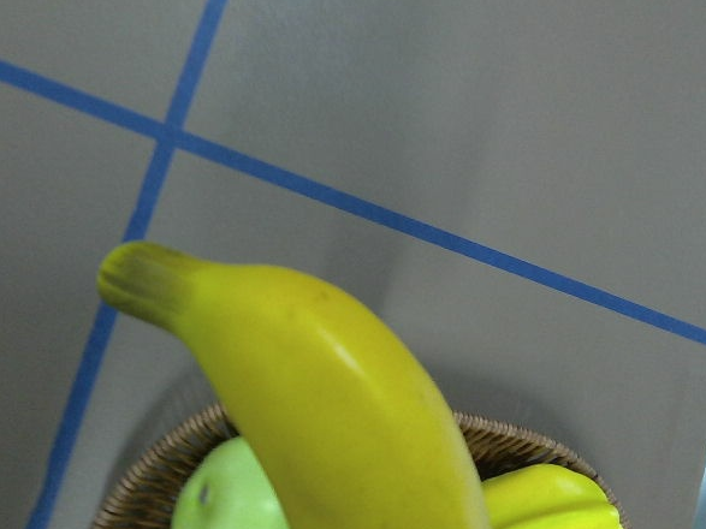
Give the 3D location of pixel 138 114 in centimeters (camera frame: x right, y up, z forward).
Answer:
(-11.6, 8.1, 29.8)

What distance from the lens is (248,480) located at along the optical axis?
25.2 cm

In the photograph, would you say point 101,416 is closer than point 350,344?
No

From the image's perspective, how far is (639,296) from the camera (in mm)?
378

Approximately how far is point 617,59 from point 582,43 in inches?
1.12

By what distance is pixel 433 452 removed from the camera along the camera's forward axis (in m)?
0.101

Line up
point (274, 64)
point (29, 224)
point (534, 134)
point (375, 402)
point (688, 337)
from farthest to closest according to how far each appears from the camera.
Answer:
point (688, 337), point (534, 134), point (274, 64), point (29, 224), point (375, 402)

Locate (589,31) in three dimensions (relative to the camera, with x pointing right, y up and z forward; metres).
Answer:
(0.159, 0.156, 0.373)

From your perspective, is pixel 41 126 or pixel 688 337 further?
pixel 688 337

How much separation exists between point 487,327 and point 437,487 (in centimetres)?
25.9

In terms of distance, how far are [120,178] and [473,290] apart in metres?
0.215

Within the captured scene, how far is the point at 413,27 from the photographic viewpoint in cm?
34.0

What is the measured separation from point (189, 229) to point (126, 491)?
0.135 meters

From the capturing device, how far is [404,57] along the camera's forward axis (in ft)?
1.110

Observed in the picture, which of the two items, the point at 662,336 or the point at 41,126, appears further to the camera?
the point at 662,336

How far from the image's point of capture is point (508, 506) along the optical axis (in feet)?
0.947

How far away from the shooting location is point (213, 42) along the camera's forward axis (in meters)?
0.309

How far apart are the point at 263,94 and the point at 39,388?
0.650 ft

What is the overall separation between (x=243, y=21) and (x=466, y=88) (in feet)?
0.460

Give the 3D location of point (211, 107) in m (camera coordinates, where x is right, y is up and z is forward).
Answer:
(-0.079, 0.088, 0.308)

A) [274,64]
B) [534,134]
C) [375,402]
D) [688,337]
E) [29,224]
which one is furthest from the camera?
[688,337]

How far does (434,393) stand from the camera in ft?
0.368

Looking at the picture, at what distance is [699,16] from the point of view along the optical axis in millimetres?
398
